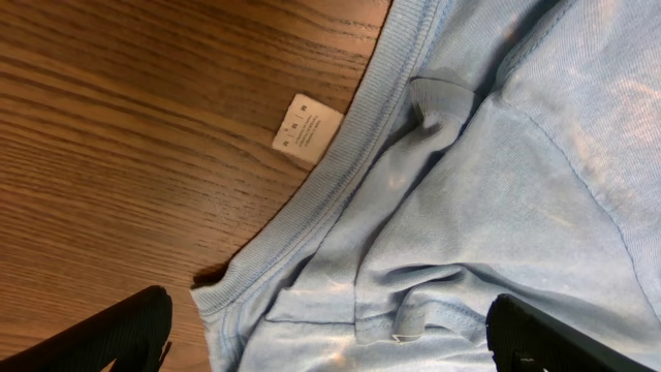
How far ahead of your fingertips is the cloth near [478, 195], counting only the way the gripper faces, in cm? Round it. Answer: About 6 centimeters
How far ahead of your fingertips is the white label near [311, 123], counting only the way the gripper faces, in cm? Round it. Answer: About 7 centimeters
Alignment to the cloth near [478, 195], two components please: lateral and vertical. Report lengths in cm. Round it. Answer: Right: 6 centimeters; up: 0 centimeters
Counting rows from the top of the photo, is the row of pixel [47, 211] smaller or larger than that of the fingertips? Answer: Smaller
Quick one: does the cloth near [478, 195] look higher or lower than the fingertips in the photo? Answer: Higher
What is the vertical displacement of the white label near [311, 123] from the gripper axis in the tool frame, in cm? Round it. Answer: Up: 3 centimeters
